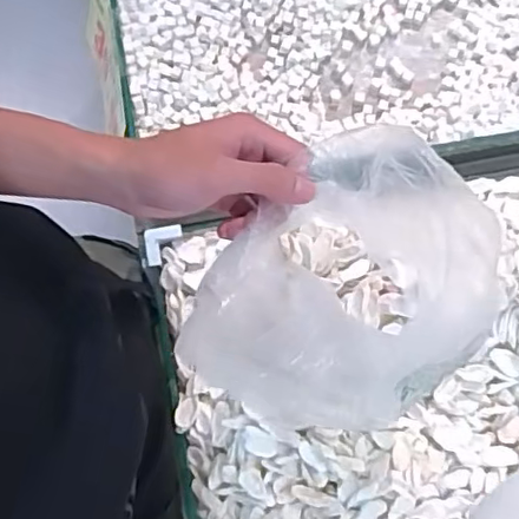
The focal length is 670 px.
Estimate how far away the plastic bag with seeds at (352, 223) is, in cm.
66.0
